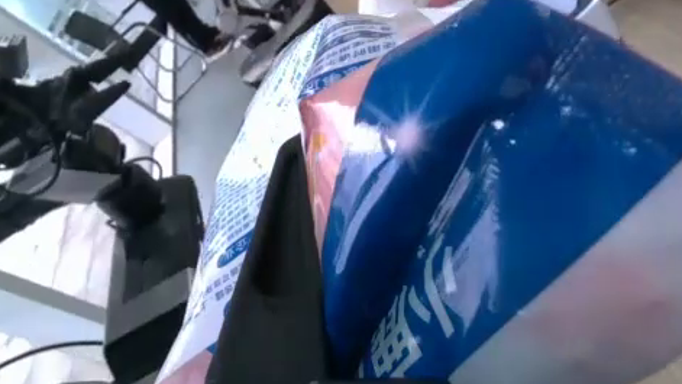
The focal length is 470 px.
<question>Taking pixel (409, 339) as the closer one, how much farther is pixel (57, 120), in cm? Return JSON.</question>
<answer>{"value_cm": 47.9}</answer>
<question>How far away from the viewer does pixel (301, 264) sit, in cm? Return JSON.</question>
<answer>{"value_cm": 8.4}</answer>
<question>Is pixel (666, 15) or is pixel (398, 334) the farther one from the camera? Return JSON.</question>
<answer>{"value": "pixel (666, 15)"}</answer>
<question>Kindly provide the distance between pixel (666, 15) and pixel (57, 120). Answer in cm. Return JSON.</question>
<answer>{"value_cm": 67.5}</answer>
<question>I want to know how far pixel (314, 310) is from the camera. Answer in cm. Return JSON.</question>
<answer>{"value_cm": 7.7}</answer>
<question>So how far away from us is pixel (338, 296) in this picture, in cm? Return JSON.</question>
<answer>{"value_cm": 7.5}</answer>
